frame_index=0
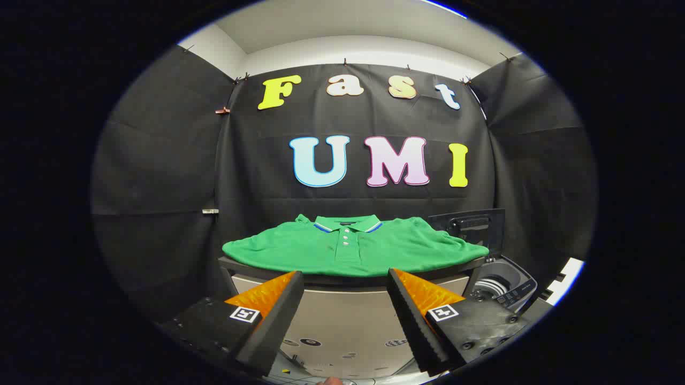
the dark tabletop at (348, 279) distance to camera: 197 mm
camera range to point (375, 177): 914 mm
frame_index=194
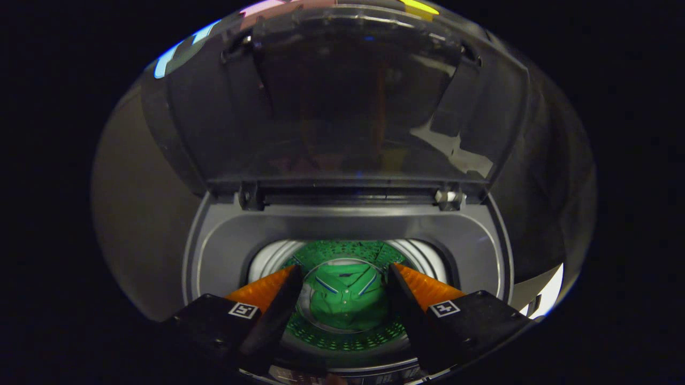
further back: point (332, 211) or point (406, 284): Point (332, 211)
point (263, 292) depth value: 90 mm
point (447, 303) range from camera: 65 mm
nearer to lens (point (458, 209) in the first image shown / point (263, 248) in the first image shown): Point (263, 248) in the first image shown
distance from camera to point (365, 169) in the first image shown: 909 mm
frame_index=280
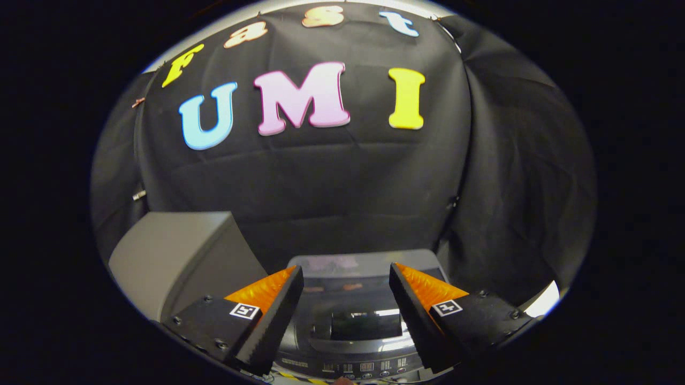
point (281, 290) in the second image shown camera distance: 99 mm
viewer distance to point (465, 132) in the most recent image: 615 mm
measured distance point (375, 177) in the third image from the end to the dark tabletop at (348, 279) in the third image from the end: 768 mm
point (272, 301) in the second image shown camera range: 80 mm
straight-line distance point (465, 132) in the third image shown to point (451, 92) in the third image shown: 228 mm
